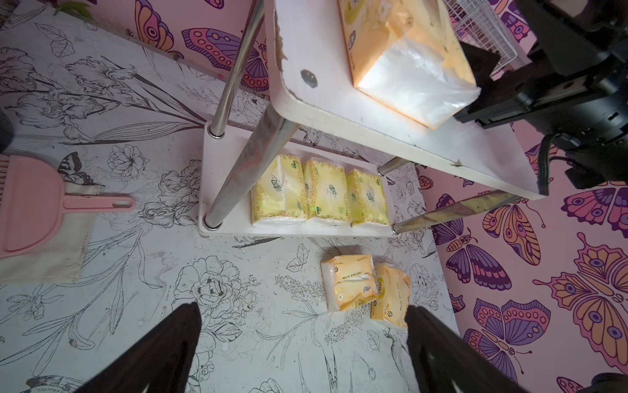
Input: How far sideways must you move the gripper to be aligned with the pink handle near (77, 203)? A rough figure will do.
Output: 13 inches left.
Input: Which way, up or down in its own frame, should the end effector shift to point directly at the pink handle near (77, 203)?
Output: Down.
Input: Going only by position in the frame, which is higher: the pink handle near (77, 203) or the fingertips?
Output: The pink handle near (77, 203).
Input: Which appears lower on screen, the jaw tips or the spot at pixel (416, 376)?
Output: The spot at pixel (416, 376).
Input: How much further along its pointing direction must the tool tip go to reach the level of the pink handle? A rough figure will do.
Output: 8 inches.
